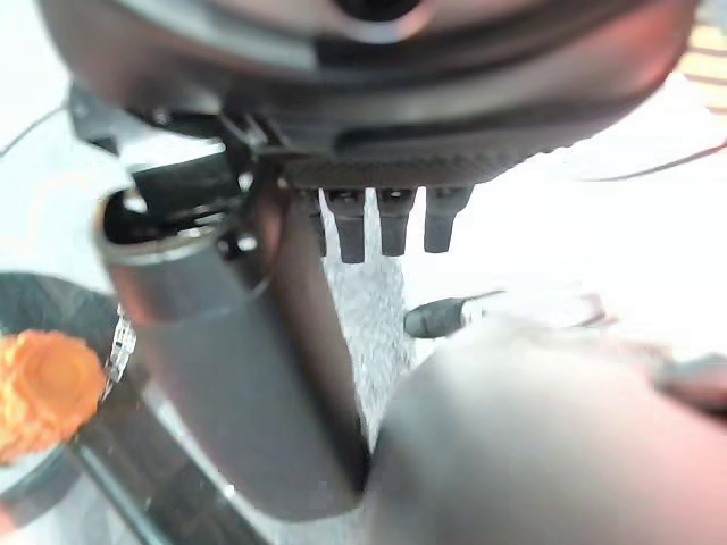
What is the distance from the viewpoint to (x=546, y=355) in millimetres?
105

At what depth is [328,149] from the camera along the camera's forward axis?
4.9 cm

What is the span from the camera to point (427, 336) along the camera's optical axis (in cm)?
56.9

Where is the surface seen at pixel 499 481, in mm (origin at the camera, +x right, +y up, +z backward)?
(30, -43, -75)

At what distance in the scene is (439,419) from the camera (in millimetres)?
93

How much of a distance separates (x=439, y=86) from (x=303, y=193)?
0.068 meters

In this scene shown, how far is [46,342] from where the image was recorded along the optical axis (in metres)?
0.275

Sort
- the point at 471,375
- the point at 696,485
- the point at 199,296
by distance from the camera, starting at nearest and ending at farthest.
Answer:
1. the point at 199,296
2. the point at 696,485
3. the point at 471,375

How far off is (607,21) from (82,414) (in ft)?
1.229

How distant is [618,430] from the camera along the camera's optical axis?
0.078 meters

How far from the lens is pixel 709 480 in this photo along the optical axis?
0.064 metres

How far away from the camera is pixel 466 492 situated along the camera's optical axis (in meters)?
0.076

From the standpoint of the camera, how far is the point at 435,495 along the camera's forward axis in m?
0.078

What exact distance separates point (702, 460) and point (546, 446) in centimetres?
2.9

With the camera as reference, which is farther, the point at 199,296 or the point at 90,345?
the point at 90,345

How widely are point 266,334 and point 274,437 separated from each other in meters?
0.023

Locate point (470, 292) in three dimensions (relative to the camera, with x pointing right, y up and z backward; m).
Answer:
(0.179, -0.014, -0.561)

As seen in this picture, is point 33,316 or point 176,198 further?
point 33,316

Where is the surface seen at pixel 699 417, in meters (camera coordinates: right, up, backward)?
(0.077, -0.030, -0.077)

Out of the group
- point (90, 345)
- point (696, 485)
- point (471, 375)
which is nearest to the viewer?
point (696, 485)

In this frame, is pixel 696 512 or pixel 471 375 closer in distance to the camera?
pixel 696 512

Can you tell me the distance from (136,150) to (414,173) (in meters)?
0.045

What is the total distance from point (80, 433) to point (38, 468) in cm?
5.9
